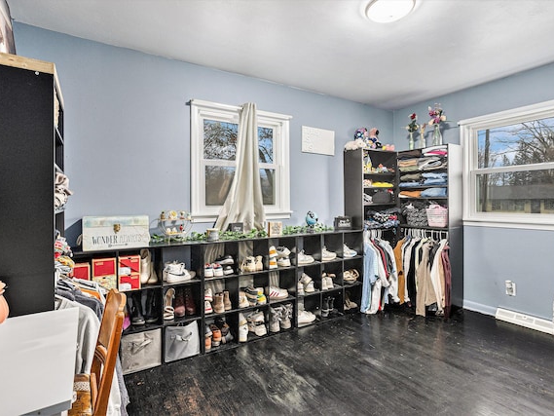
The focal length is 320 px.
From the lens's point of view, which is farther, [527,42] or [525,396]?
[527,42]

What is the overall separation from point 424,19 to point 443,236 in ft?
7.99

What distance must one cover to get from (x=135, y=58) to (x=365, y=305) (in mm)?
3305

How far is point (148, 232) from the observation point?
250 cm

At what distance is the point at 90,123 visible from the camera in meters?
2.57

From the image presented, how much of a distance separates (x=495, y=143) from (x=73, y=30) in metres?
4.15

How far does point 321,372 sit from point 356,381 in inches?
10.3

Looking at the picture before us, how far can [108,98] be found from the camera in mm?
2642

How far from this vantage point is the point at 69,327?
3.94 ft

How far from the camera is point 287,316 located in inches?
124

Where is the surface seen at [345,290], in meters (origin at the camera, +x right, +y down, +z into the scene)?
(0.78, 0.95, 3.67)

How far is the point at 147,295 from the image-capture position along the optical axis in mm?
2716

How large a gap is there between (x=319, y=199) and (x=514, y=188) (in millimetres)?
2080

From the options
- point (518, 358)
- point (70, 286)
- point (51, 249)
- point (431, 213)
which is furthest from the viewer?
point (431, 213)

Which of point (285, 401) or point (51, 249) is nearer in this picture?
point (51, 249)

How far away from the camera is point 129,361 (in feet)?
7.79

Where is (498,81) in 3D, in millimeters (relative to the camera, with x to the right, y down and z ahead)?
(2355, -1340, 3359)

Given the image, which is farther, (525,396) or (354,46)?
(354,46)

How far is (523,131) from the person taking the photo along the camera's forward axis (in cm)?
330

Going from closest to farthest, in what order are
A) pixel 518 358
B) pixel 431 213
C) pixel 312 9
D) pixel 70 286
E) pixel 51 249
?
pixel 51 249, pixel 70 286, pixel 312 9, pixel 518 358, pixel 431 213

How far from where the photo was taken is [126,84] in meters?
2.71

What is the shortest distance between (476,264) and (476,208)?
25.8 inches

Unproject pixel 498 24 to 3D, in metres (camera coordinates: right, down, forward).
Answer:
(1.61, -1.32, 2.29)
